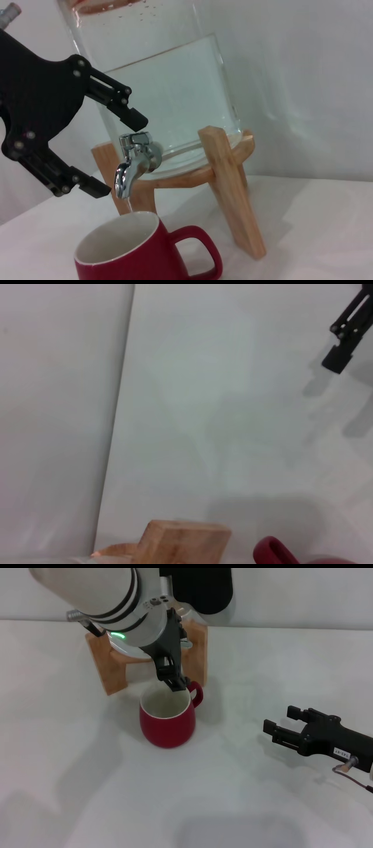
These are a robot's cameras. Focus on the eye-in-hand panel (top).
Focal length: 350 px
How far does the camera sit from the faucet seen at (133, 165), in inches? 13.3 in
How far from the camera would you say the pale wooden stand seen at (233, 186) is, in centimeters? 34.0 cm
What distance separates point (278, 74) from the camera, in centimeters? 46.1 cm
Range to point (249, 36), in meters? 0.466 m
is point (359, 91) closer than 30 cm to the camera No
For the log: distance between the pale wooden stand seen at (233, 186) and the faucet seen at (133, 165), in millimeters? 99 mm
